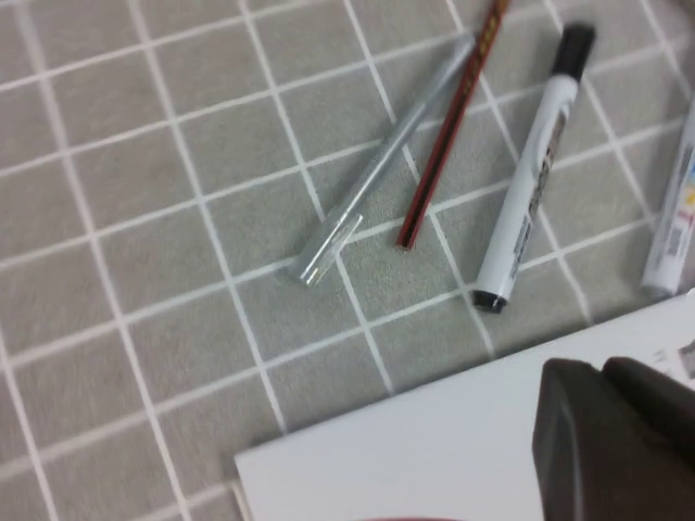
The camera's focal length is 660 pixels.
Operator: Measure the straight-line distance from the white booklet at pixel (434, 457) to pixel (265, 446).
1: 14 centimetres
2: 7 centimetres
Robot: 2
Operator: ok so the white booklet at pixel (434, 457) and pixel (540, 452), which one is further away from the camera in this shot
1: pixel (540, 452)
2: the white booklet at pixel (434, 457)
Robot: 2
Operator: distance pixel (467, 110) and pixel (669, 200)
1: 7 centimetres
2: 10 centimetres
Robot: 2
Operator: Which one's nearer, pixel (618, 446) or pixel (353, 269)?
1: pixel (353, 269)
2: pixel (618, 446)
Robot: 2
